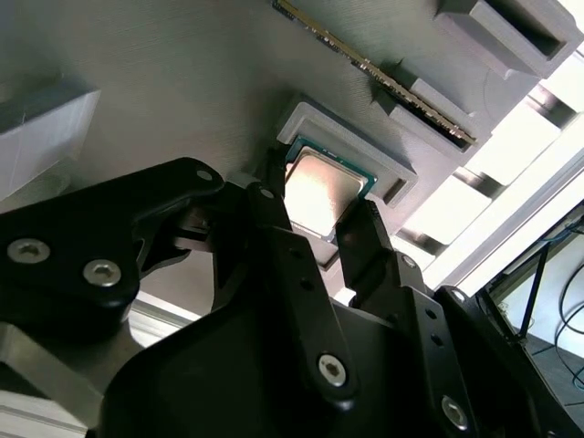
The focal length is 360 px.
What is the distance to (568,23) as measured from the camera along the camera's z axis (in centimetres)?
10.7

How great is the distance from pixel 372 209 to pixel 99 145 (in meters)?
0.117

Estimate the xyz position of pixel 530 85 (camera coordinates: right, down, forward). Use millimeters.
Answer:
(92, -50, 137)

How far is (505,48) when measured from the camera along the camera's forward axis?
11.1 centimetres

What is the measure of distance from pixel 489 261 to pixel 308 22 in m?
0.154

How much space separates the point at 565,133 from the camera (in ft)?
0.506

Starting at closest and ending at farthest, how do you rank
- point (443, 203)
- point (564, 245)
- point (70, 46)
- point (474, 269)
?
point (70, 46) < point (443, 203) < point (474, 269) < point (564, 245)

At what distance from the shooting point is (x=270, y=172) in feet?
0.425

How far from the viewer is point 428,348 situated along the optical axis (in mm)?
80

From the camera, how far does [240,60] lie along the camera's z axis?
0.133m

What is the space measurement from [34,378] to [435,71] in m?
0.147

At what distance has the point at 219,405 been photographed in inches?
2.23

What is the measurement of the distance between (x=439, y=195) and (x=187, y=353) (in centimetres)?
14.4

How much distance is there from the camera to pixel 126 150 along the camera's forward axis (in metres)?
0.153

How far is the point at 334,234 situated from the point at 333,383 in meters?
0.100

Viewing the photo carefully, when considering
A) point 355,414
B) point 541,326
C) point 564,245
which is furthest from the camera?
point 541,326

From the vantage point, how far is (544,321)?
4.065 feet

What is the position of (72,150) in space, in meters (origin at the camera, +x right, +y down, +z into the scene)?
(-0.092, -0.028, 0.150)

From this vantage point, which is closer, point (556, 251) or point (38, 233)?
point (38, 233)

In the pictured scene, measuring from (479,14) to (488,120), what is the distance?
0.171ft

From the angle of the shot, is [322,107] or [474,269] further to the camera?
[474,269]

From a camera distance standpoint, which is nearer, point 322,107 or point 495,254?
point 322,107

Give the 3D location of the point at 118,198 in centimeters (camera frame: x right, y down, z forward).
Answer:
(-4.1, -0.4, 8.5)
